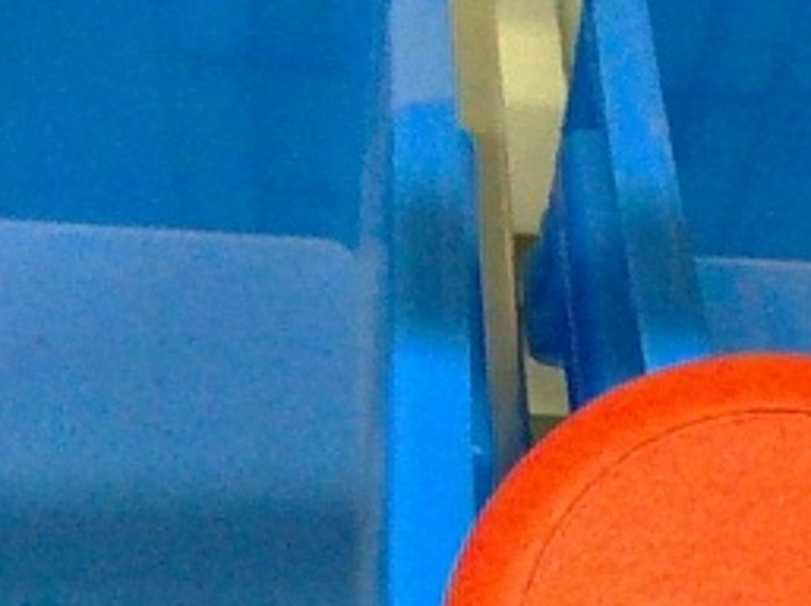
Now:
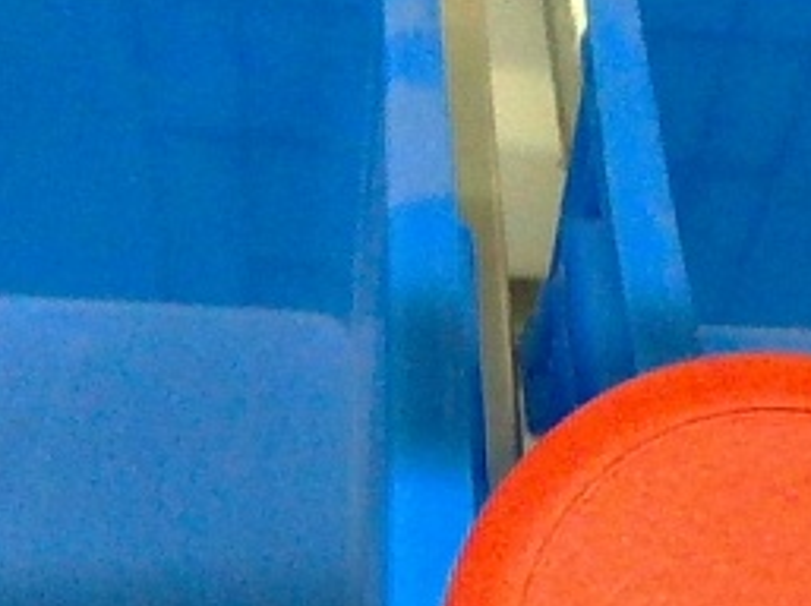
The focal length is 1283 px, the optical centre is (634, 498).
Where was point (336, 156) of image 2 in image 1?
[343, 80]
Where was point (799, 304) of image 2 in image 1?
[795, 235]
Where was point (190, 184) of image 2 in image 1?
[203, 108]
